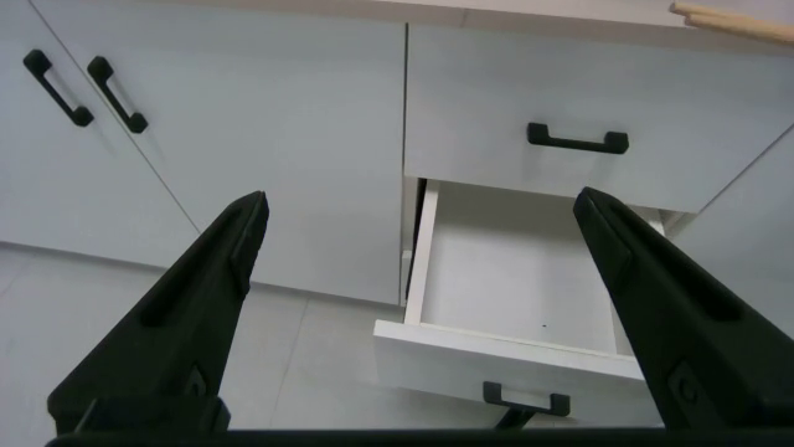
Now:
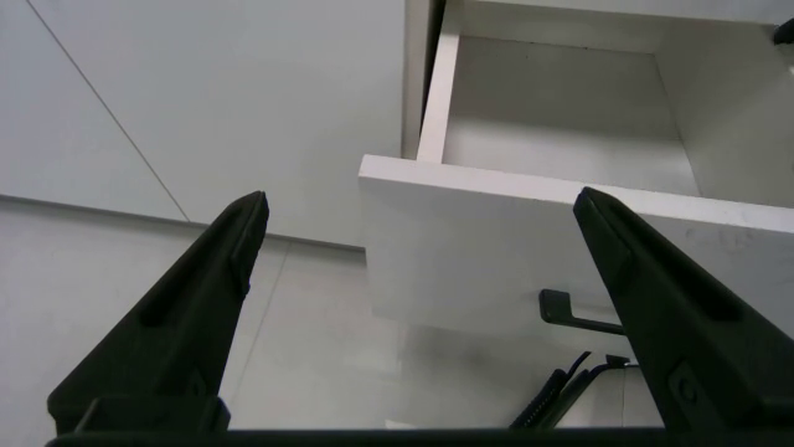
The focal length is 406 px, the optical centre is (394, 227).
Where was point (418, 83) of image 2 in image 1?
[411, 214]
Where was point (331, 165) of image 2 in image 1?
[347, 254]
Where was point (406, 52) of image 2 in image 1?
[402, 200]
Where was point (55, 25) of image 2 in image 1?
[155, 169]
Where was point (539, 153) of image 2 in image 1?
[498, 250]
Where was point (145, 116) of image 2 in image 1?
[210, 218]
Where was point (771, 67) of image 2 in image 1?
[646, 213]
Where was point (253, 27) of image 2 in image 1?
[298, 181]
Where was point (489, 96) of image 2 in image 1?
[464, 199]
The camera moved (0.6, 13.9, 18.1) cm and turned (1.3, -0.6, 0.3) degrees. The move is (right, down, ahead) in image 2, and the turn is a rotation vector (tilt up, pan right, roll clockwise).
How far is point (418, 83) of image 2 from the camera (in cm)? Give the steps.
Same point in image 1: (411, 214)
Lens distortion: small
With the camera's turn undone = (411, 214) rotated by (-1.3, 0.6, -0.3) degrees = (415, 223)
Shift in y = 223 - 83 = 140 px
Pixels from centre = 223 - 227 = -4 px
Depth = (focal length · move down - pixels from centre · move ahead) / shift = (406 · 13.9 - (-4) · 18.1) / 140 = (5643.4 - (-72.4)) / 140 = 5715.8 / 140 = 40.8 cm
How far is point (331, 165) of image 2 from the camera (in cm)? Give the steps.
Same point in image 1: (347, 254)
Lens distortion: small
With the camera's turn undone = (347, 254) rotated by (-1.3, 0.6, -0.3) degrees = (351, 263)
Shift in y = 263 - 165 = 98 px
Pixels from centre = 263 - 227 = 36 px
Depth = (focal length · move down - pixels from centre · move ahead) / shift = (406 · 13.9 - 36 · 18.1) / 98 = (5643.4 - 651.6) / 98 = 4991.8 / 98 = 50.9 cm
